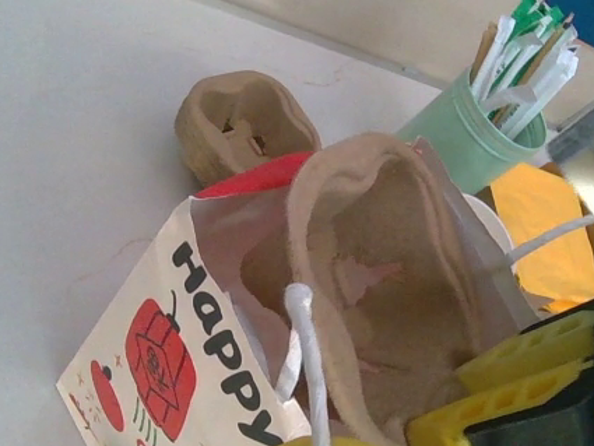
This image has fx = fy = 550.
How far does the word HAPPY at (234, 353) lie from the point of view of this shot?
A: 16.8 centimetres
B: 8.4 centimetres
A
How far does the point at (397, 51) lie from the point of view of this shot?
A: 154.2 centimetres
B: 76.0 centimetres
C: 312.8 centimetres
B
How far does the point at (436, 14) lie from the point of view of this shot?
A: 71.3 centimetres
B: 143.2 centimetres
A
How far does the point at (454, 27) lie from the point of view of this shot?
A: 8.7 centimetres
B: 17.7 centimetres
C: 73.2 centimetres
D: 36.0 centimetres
C
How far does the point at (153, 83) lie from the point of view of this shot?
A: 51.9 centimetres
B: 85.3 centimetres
A
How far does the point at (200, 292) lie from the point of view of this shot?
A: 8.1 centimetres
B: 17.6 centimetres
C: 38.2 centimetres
B
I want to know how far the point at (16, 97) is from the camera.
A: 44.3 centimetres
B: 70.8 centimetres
A
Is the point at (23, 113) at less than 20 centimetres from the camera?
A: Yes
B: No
B
